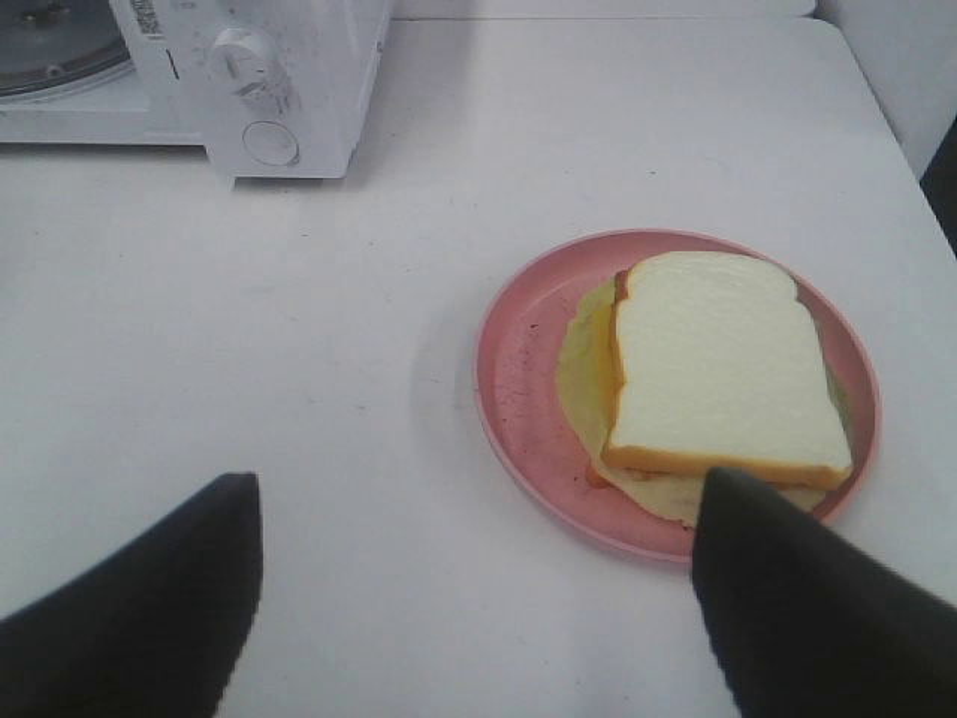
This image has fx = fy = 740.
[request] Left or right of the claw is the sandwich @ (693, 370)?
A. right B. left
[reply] A.
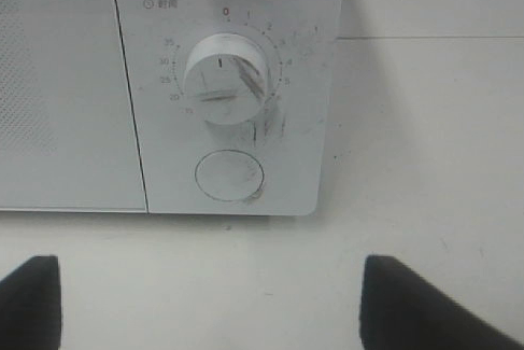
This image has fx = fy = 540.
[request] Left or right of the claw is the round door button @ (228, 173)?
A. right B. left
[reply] A.
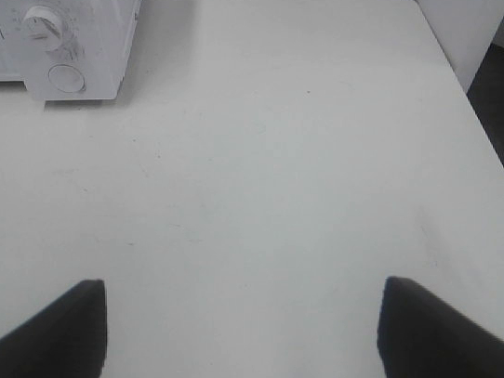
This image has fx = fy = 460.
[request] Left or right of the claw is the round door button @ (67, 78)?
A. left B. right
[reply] A.
